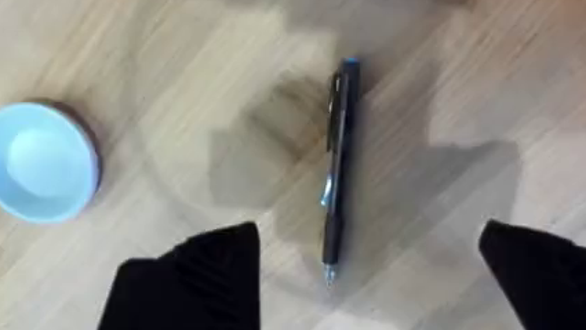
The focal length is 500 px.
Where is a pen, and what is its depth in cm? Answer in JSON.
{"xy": [345, 80], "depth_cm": 29.1}
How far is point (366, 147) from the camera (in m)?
0.31
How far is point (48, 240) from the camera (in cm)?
35.5
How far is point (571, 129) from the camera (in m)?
0.29
